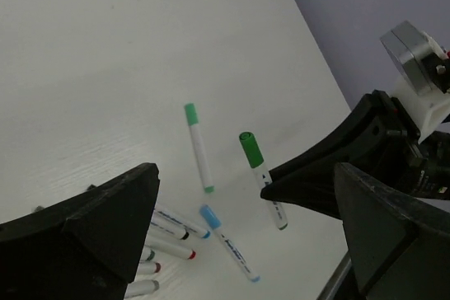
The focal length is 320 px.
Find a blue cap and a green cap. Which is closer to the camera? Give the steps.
Blue cap: at (207, 213), depth ≈ 40.4 cm
Green cap: at (247, 138), depth ≈ 25.5 cm
Depths: 25.5 < 40.4
Closer to the camera: green cap
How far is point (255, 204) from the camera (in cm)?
46.8
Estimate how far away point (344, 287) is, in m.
0.53
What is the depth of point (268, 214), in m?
0.48
